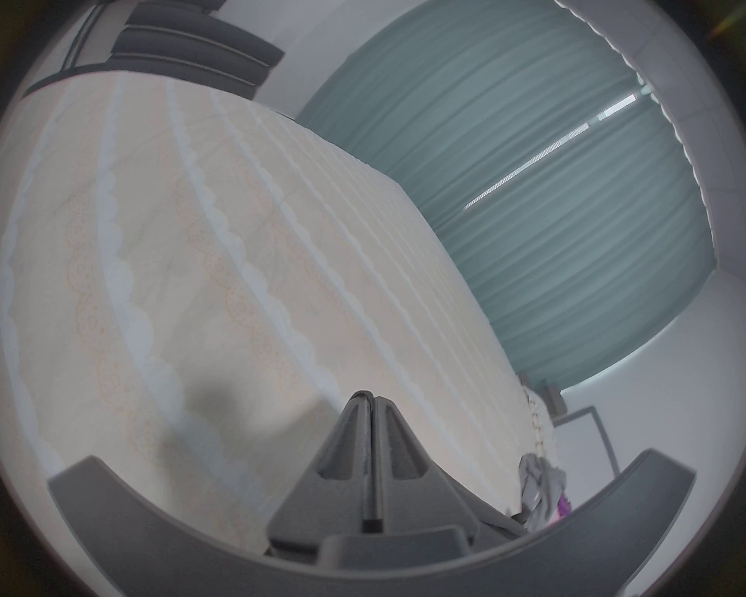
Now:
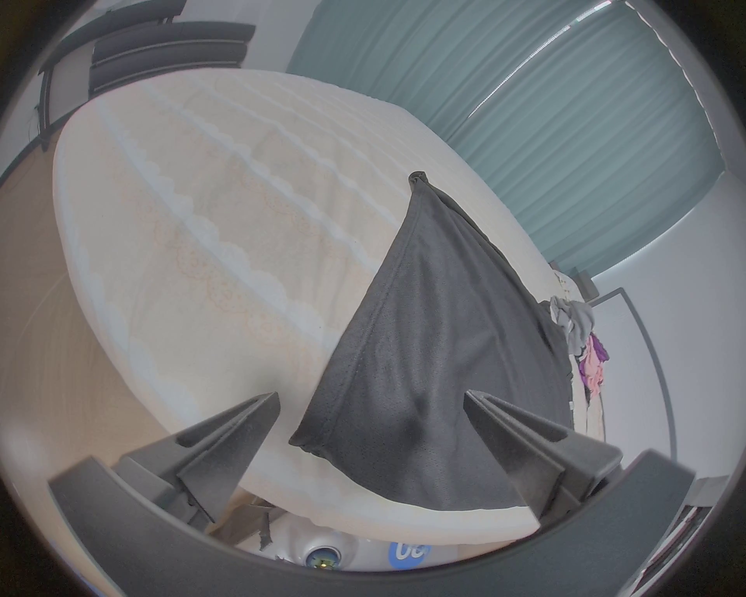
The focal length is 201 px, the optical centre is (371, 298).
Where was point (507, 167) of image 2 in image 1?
[493, 269]
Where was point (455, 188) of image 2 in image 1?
[428, 335]
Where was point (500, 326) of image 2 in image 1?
out of view
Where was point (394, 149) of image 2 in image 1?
[321, 264]
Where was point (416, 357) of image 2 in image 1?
out of view
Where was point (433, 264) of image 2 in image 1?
out of view
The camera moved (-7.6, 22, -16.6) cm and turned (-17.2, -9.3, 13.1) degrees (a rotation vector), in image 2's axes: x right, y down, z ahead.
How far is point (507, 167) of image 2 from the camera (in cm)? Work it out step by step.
Same point in image 1: (493, 269)
Lens distortion: too large to triangulate
Estimated depth: about 115.2 cm
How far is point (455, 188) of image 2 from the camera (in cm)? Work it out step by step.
Same point in image 1: (428, 335)
Lens distortion: too large to triangulate
Estimated depth: about 44.5 cm
